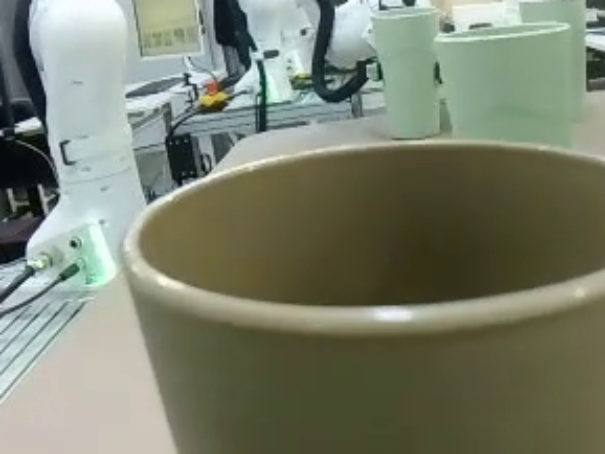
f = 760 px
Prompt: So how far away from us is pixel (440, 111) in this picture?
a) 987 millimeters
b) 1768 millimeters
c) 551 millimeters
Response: a) 987 millimeters

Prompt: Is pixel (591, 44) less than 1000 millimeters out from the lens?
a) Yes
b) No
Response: b) No

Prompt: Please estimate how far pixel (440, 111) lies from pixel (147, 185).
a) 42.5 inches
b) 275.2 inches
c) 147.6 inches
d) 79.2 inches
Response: d) 79.2 inches

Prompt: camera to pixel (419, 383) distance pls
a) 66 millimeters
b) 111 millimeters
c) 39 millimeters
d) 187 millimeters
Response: a) 66 millimeters

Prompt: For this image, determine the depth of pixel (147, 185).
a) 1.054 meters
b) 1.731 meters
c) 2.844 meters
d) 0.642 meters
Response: c) 2.844 meters

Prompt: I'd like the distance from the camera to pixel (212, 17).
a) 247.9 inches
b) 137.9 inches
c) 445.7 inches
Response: b) 137.9 inches

